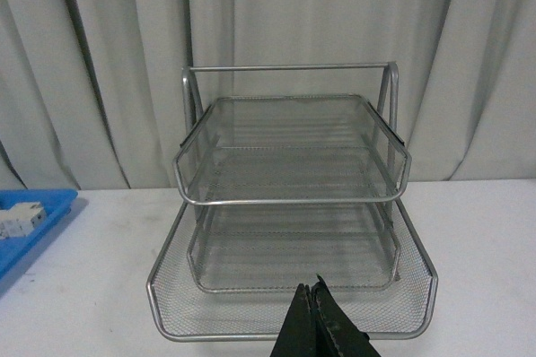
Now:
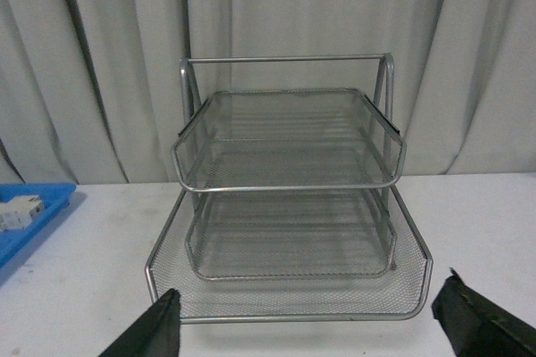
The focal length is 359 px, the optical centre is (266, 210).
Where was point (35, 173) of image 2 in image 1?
[37, 179]
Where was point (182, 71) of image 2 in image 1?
[184, 79]
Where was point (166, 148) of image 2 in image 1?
[168, 155]
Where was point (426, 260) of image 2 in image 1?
[431, 277]
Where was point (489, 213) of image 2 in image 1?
[494, 221]
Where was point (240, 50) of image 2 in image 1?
[242, 56]
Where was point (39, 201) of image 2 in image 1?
[41, 208]
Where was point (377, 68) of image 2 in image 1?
[381, 76]
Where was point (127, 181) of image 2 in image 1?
[128, 187]
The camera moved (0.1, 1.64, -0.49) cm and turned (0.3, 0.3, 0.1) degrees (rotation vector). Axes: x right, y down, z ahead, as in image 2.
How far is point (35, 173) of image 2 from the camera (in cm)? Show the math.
Match in image 1: (37, 179)
Lens distortion: small
Corrected for the turn = (37, 179) rotated by (-0.3, -0.3, -0.1) degrees = (34, 181)
Disparity in y = 181 - 173 = 8 px, too small to triangulate
Depth ~ 74.7 cm
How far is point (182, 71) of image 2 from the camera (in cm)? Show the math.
Match in image 1: (184, 79)
Lens distortion: small
Corrected for the turn = (184, 79) rotated by (-0.3, -0.3, -0.1) degrees = (182, 81)
Disparity in y = 81 - 71 = 10 px
Pixels from centre = 81 - 210 = -129 px
Depth = (focal length * move down - pixels from centre * move ahead) / disparity = (359 * 1.64 - (-129) * (-0.49)) / 10 = (588.76 - 63.21) / 10 = 525.55 / 10 = 52.6 cm
